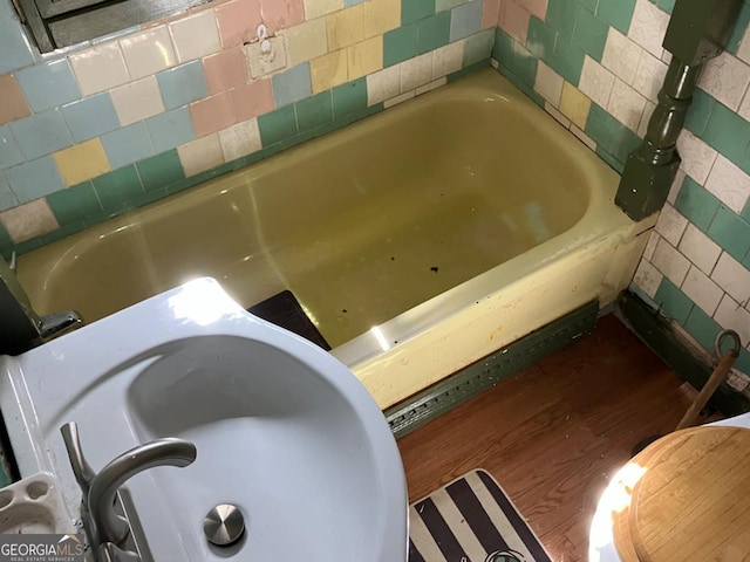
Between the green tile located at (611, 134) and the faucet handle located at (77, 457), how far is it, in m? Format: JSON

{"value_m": 1.32}

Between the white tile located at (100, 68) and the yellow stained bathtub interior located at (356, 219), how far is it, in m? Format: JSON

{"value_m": 0.73}

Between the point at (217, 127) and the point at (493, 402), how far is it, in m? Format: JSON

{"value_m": 0.80}

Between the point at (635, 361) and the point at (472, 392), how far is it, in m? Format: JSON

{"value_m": 0.36}

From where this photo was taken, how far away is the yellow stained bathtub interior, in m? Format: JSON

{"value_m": 2.59}

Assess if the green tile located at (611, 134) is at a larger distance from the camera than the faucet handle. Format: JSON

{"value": true}

